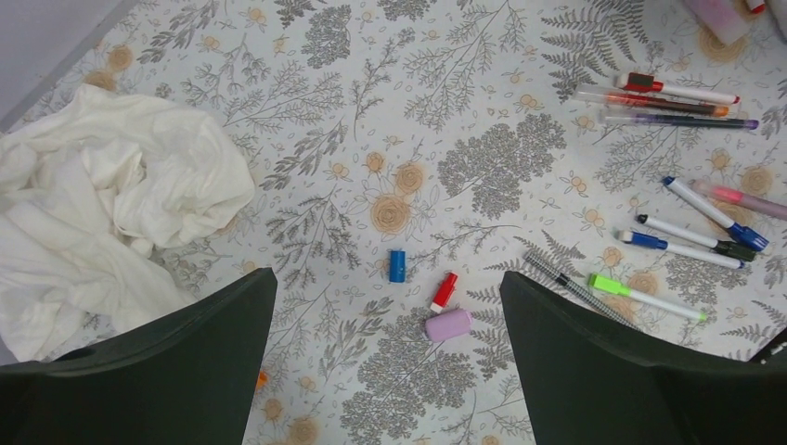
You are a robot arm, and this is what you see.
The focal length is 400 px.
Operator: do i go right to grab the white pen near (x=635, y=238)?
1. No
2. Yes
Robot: 2.
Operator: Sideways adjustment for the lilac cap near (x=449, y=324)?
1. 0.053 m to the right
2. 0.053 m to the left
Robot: 1.
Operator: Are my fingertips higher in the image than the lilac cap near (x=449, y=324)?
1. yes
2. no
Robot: 1.
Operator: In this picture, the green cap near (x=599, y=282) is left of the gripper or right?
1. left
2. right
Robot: 2.
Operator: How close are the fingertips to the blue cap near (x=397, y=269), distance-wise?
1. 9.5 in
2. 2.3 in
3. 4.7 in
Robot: 1.
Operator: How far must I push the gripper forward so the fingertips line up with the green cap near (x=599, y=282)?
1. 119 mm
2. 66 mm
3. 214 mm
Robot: 1.
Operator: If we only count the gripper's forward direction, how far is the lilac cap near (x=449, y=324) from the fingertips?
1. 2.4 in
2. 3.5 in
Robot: 2.
